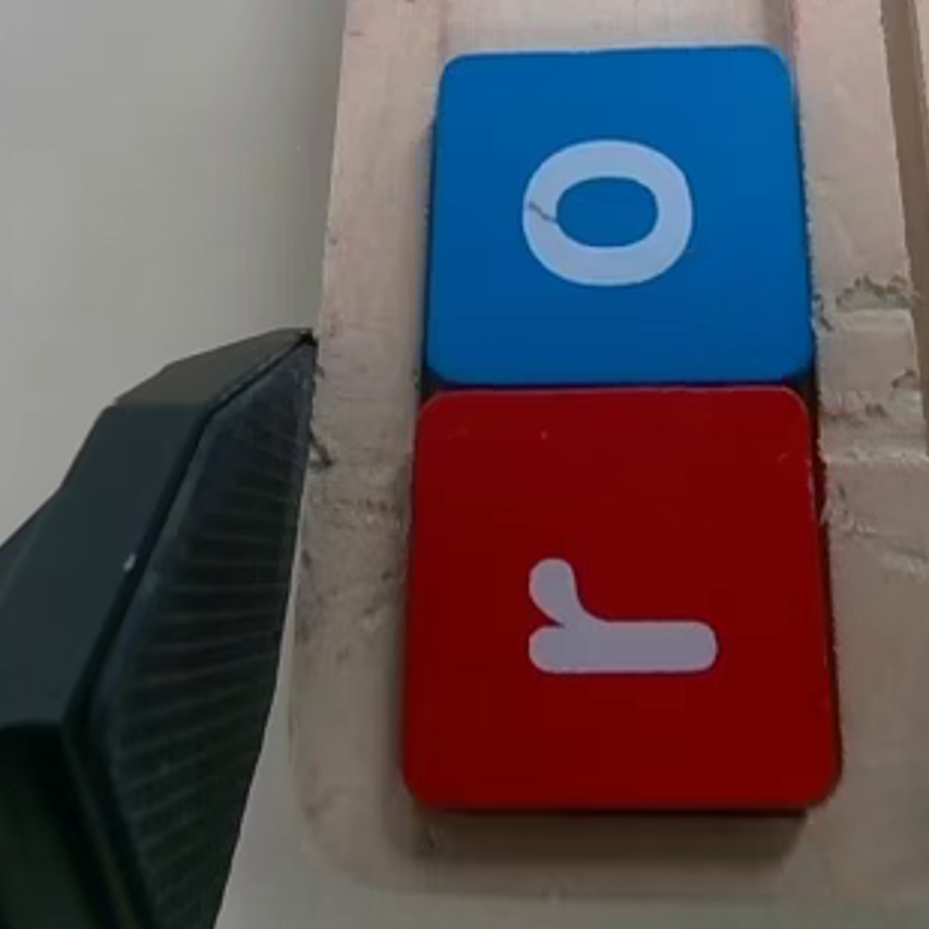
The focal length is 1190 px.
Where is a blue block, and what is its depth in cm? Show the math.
Position in the image: (611, 190)
Opposite edges: (431, 216), (804, 216)
Apparent span = 804 − 431 = 373 px
Real span ≈ 3.2 cm
Distance = focal length × real span / apparent span = 1190 × 3.2 / 373 = 10.2 cm
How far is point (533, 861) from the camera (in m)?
0.089
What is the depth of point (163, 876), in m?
0.065
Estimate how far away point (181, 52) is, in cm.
14.5
